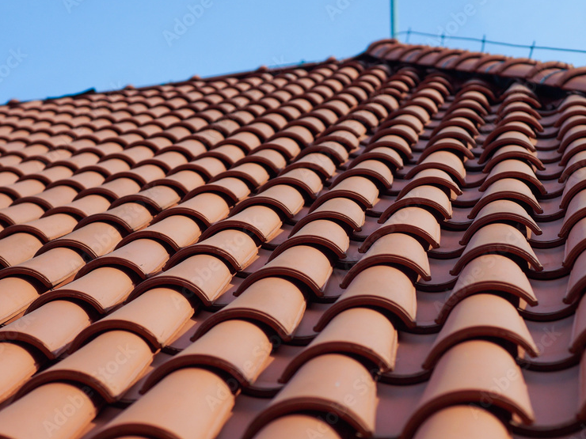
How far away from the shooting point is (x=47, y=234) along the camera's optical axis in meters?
3.49

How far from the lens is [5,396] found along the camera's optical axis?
2229mm

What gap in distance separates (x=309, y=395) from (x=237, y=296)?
3.22ft

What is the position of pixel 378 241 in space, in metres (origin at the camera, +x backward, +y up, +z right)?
(-2.80, -0.11, 0.42)

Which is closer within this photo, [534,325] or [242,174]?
[534,325]

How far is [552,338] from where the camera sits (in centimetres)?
222

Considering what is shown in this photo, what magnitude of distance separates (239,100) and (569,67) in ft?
10.8

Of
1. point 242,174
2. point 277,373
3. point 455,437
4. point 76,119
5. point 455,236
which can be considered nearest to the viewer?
point 455,437

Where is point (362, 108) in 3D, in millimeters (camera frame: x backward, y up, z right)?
(-5292, 1015, 634)

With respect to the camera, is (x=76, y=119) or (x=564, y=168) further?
(x=76, y=119)

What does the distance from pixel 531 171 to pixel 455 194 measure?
1.59ft

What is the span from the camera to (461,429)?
1613mm

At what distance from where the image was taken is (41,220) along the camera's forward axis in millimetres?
3647

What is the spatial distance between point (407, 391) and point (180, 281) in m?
1.15

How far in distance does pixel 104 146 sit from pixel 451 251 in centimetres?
346

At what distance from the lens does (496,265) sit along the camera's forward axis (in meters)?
2.44

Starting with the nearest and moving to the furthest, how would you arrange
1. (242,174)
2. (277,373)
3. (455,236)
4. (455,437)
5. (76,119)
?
(455,437), (277,373), (455,236), (242,174), (76,119)

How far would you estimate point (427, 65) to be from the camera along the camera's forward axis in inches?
255

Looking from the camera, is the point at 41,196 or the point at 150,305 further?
the point at 41,196

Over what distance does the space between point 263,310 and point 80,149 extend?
3612mm

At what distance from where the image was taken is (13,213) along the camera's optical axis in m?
3.84

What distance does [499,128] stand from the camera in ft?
14.0

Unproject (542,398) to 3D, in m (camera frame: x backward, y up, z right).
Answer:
(-1.92, -0.59, 0.83)
